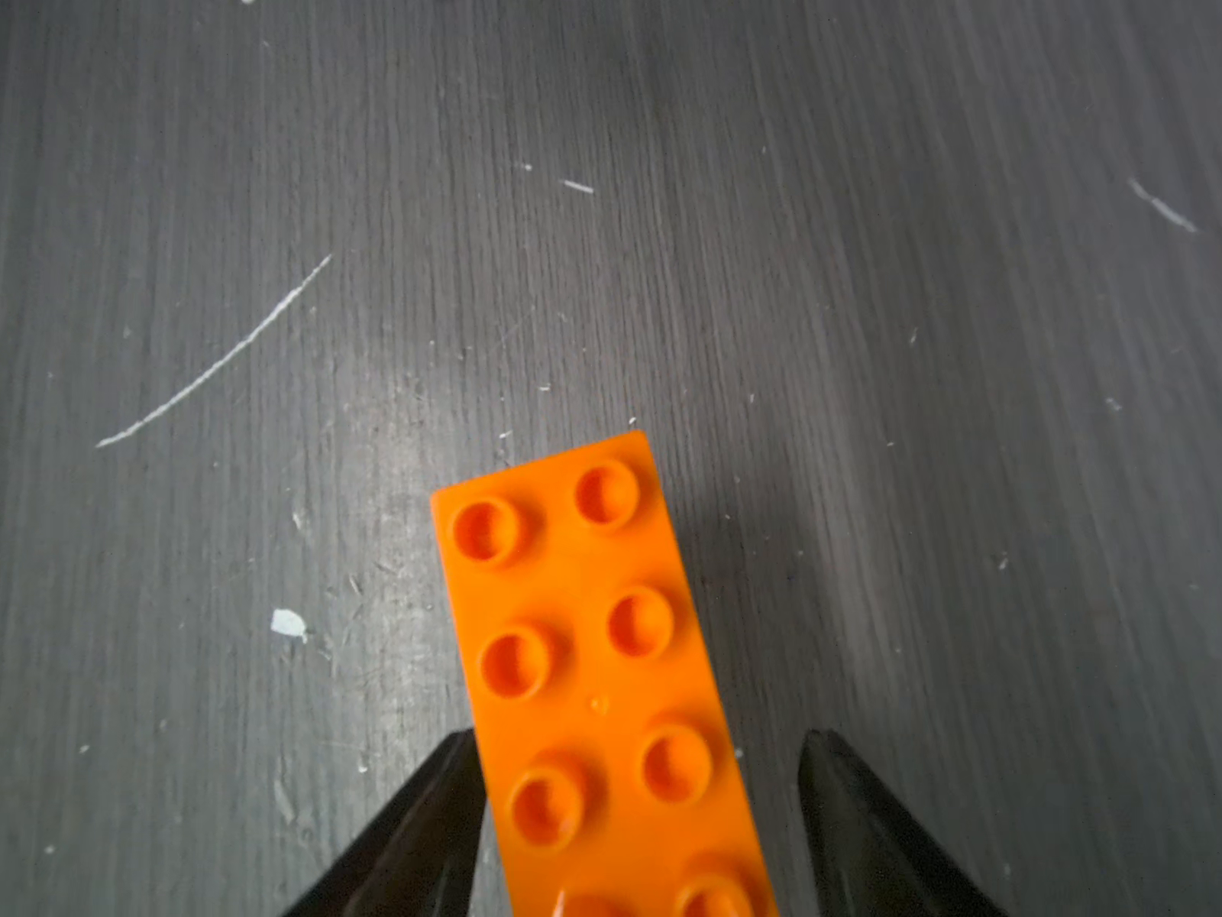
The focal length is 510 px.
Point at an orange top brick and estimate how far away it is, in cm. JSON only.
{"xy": [625, 829], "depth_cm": 6.7}
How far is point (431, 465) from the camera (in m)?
0.140
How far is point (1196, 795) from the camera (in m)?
0.124
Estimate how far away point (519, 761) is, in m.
0.069
